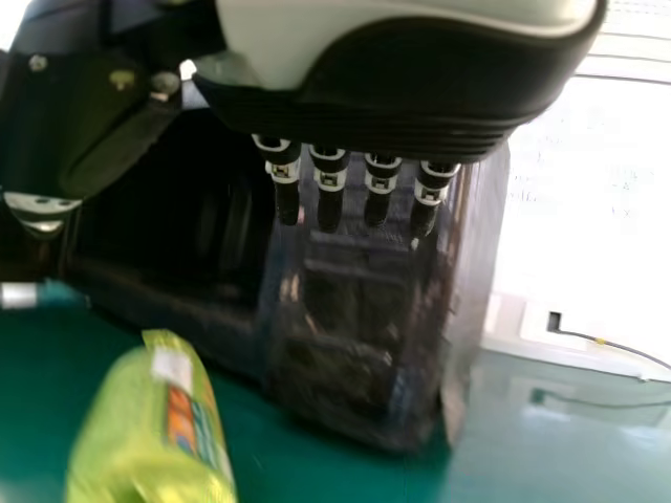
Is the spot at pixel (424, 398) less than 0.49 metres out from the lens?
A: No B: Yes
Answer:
B
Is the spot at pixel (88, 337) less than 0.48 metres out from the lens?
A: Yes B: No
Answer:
A
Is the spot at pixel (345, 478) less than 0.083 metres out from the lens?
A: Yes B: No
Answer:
B
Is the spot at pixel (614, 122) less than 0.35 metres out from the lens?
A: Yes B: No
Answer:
B
